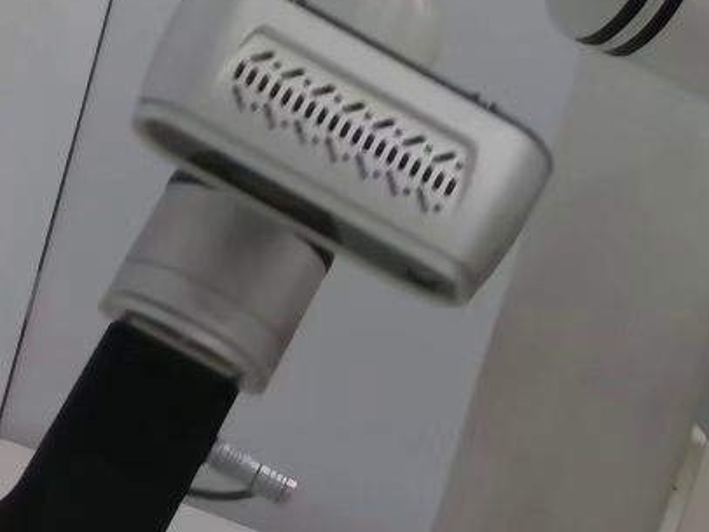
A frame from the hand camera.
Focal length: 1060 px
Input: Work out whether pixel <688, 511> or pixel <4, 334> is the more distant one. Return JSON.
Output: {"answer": "pixel <688, 511>"}
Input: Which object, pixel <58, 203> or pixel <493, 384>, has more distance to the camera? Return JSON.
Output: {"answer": "pixel <493, 384>"}
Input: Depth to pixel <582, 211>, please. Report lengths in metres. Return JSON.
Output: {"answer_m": 1.74}
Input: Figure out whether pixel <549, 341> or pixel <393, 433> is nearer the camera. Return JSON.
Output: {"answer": "pixel <393, 433>"}
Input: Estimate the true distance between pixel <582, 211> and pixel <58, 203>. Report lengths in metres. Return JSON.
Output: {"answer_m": 1.04}
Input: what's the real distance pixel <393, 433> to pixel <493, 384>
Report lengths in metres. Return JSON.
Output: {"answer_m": 0.88}
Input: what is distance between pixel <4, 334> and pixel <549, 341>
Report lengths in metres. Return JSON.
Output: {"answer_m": 1.06}
